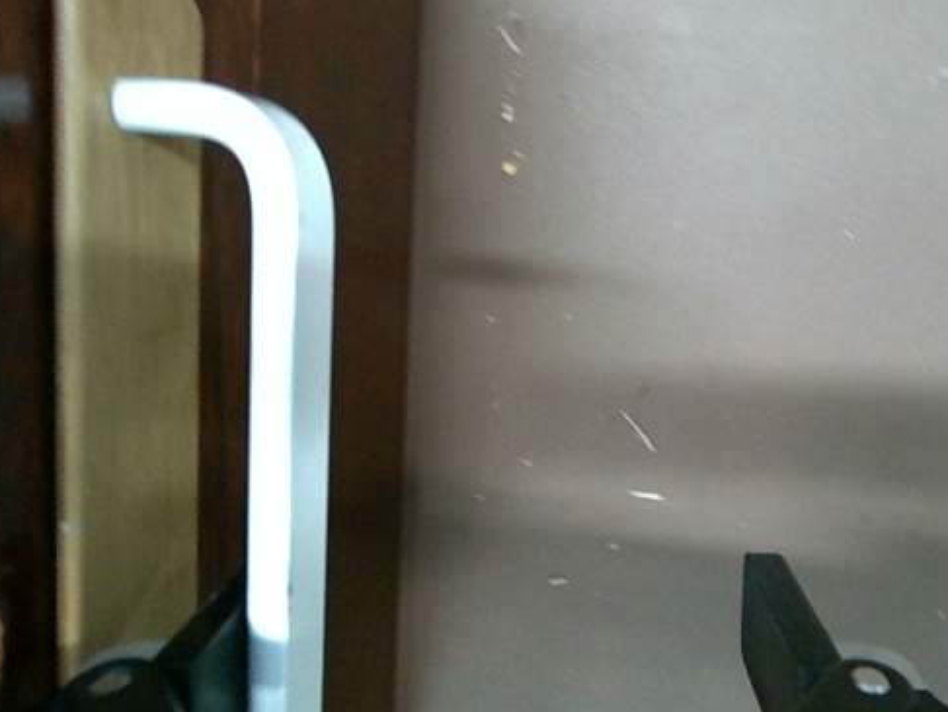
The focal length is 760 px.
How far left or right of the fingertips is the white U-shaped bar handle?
Left: 1.4 inches

